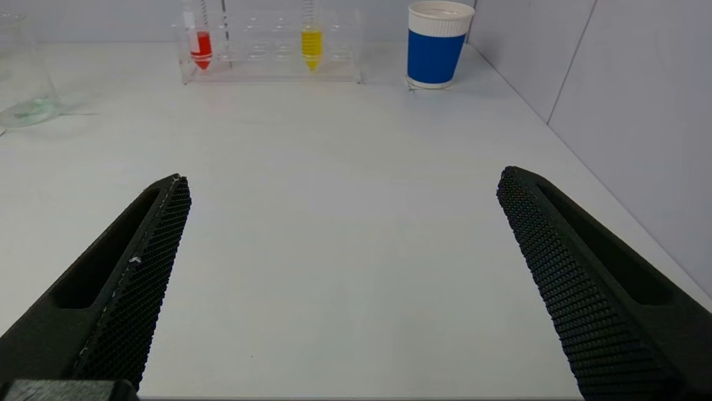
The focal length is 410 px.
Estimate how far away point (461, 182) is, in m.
0.36
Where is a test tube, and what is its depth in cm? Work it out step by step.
Position in the image: (196, 17)
Opposite edges: (193, 1), (204, 69)
Size in the image = √((204 - 193)² + (69 - 1)²) = 69 px
True size ≈ 8.4 cm
Distance = focal length × true size / size in the image = 410 × 8.4 / 69 = 49.9 cm
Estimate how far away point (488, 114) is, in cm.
46.8
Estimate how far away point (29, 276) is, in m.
0.28
